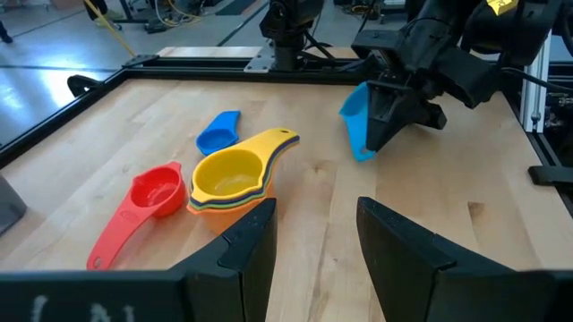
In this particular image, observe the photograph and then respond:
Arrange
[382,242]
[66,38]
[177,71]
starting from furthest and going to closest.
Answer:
[66,38] → [177,71] → [382,242]

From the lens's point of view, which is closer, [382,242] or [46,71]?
[382,242]

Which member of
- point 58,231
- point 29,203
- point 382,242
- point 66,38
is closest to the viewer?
point 382,242

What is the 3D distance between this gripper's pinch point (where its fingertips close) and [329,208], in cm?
21.7

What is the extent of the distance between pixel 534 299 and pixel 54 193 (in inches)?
19.24

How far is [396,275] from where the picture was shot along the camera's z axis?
0.075m

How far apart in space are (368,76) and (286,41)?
0.159m

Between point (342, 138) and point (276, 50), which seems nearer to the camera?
point (342, 138)

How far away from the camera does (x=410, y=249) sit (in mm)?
67

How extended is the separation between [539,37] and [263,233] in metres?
0.348

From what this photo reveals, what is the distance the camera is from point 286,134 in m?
0.330

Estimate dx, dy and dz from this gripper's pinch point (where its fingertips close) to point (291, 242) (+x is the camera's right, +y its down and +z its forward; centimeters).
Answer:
(-0.8, 6.1, 18.4)

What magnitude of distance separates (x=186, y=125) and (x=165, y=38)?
12.117 ft

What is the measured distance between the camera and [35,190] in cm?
39.2

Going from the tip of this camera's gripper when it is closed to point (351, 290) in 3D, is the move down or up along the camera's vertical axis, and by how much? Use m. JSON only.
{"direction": "down", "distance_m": 0.091}

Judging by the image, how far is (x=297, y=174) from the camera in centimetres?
36.7

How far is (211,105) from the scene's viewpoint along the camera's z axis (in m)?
0.521

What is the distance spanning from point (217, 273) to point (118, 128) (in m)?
0.522

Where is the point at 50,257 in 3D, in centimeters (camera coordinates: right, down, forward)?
(-25.6, 10.0, 30.8)

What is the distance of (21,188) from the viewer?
0.398m

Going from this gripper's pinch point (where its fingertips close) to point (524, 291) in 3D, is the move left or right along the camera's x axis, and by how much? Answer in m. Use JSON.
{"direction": "right", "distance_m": 0.021}

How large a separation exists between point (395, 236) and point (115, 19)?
5406 millimetres

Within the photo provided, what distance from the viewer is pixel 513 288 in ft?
0.130

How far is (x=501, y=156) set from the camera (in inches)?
14.05

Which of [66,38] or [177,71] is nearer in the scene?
[177,71]

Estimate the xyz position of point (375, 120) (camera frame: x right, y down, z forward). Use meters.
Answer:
(0.099, -0.049, 0.330)

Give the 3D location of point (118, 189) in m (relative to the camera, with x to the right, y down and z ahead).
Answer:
(-0.224, 0.034, 0.378)
